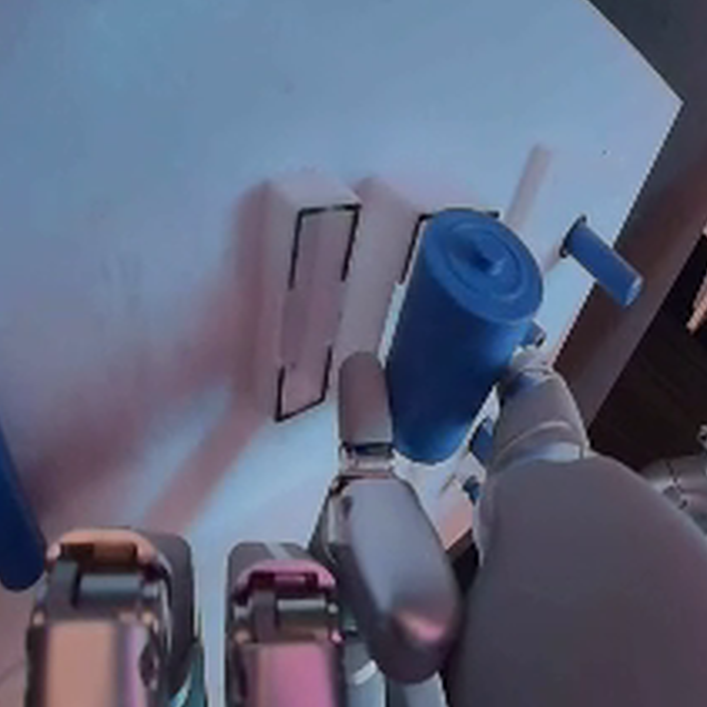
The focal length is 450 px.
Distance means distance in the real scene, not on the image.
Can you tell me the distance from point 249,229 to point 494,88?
87mm

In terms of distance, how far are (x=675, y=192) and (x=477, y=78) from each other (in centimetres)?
32.2

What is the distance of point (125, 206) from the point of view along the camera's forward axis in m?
0.09

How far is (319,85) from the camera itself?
0.348 feet

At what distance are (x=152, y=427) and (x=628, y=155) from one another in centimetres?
25.9

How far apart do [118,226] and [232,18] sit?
4.0 cm

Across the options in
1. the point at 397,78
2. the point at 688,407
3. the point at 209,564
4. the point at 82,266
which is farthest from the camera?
the point at 688,407

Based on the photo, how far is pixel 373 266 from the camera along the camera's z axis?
12.8cm

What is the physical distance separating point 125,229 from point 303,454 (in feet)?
0.34

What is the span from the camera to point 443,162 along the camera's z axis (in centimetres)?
14.5

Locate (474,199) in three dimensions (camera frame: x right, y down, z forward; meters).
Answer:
(0.042, -0.047, 0.162)

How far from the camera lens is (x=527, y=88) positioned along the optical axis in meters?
0.15

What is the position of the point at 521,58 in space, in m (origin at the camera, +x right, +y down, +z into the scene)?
(0.052, -0.083, 0.140)

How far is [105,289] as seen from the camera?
0.10 m

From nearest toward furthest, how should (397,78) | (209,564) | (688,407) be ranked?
(397,78)
(209,564)
(688,407)

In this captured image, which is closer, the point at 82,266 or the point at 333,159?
the point at 82,266

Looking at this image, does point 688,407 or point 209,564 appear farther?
point 688,407

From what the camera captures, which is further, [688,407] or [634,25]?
[688,407]

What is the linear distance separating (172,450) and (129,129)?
7.4 cm

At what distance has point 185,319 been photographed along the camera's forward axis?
11.4 centimetres

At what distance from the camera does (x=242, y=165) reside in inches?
4.11

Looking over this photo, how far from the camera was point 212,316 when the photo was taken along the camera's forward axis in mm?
119

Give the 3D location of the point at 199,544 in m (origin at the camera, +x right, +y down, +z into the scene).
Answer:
(-0.059, 0.053, 0.159)
